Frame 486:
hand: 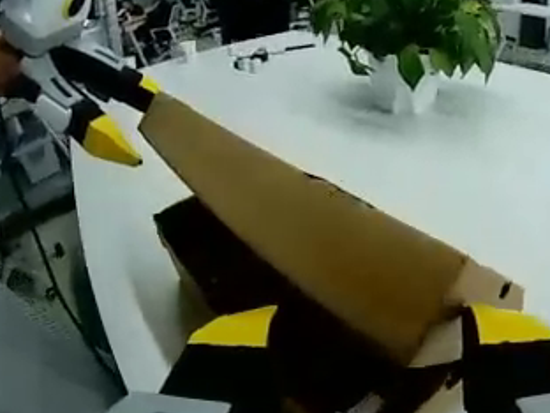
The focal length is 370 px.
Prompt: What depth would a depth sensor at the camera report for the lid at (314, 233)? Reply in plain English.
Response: Around 13.4 centimeters.

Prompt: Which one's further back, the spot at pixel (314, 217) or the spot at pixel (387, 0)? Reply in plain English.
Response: The spot at pixel (387, 0), it's more distant.

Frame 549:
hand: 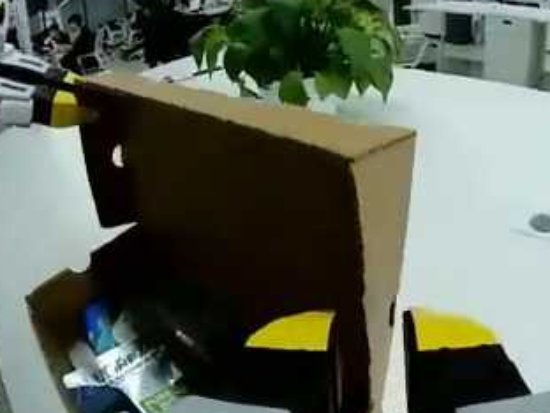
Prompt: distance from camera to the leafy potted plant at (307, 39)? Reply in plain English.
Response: It's about 53.9 centimeters away.

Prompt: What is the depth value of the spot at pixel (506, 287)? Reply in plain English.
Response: 32.3 centimeters.

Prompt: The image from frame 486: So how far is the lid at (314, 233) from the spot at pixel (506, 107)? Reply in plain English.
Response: It's about 73.3 centimeters.

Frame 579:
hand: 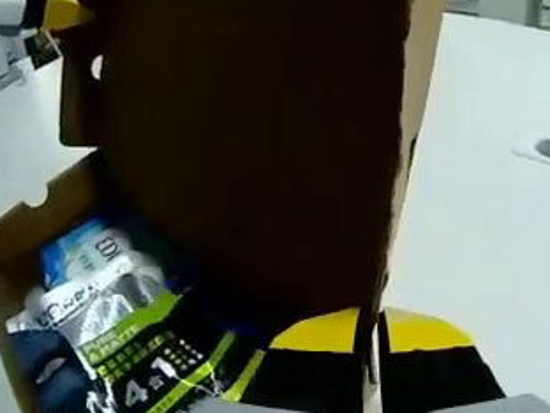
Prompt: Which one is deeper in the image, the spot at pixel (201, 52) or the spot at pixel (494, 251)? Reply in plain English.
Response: The spot at pixel (494, 251) is further away.

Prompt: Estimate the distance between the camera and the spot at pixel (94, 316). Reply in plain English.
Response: Its depth is about 21.5 centimeters.

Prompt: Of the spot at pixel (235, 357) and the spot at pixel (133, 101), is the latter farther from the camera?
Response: Yes.

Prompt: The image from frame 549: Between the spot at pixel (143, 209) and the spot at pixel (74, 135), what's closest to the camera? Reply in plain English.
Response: It's the spot at pixel (143, 209).

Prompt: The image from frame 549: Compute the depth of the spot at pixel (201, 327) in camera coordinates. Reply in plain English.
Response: Estimated at 30.5 centimeters.

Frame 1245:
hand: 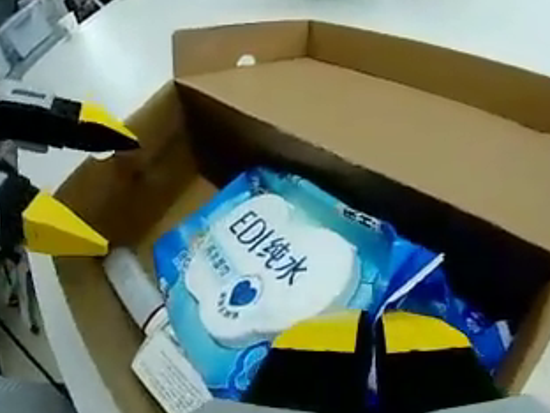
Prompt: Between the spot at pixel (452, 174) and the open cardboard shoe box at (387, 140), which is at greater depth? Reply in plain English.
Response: The open cardboard shoe box at (387, 140) is deeper.

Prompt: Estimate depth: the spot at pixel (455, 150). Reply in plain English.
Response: Close to 17.5 centimeters.

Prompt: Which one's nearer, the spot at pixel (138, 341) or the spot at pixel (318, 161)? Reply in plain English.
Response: The spot at pixel (318, 161) sits closer.

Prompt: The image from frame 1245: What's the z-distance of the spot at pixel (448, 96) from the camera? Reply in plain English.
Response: I'd estimate 25.3 centimeters.

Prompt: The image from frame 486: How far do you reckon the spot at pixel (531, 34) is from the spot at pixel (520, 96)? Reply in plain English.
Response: Straight line: 431.7 centimeters.

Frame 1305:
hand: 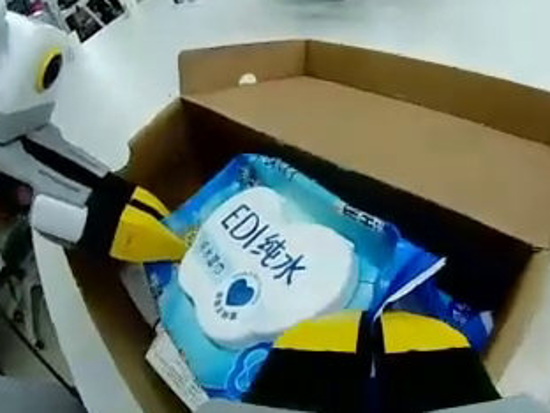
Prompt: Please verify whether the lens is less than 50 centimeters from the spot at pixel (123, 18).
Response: No.

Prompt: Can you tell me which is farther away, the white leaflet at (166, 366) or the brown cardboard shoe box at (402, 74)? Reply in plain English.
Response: I'd go with the brown cardboard shoe box.

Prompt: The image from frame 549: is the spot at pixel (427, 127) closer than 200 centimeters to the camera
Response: Yes.

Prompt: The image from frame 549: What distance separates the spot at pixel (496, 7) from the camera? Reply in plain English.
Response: 252.6 centimeters.

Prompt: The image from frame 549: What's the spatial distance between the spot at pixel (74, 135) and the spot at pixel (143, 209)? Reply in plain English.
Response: I get 79.8 centimeters.

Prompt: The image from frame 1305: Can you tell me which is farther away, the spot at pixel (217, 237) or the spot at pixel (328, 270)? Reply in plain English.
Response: The spot at pixel (217, 237) lies farther out.

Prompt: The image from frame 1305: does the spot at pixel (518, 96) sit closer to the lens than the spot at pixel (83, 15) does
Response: Yes.

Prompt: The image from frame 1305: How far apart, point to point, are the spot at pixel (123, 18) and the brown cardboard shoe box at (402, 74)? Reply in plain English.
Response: I get 130.8 centimeters.

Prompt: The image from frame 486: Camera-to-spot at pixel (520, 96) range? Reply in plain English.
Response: 69.6 centimeters.

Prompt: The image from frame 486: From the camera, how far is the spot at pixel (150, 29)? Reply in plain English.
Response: 480.4 centimeters or so.

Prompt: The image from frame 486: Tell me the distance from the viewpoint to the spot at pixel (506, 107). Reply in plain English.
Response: The depth is 65.4 centimeters.

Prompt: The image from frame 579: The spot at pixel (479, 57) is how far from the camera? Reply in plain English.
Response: I'd estimate 56.0 centimeters.

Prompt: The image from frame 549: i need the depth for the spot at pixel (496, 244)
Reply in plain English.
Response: I'd estimate 37.5 centimeters.

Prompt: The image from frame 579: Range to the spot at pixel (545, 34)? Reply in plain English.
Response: The spot at pixel (545, 34) sits about 62.2 centimeters away.

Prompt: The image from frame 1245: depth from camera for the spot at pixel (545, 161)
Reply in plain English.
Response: It's about 16.5 centimeters away.

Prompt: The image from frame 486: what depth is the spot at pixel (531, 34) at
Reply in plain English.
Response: 353.0 centimeters, roughly.

